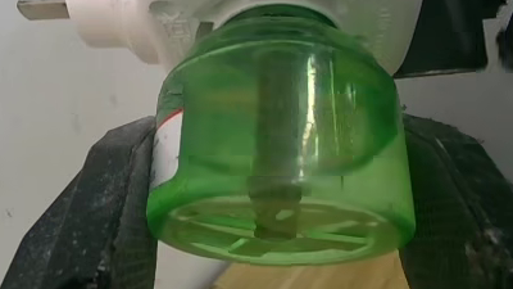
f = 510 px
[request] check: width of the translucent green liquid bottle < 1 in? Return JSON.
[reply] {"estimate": false}
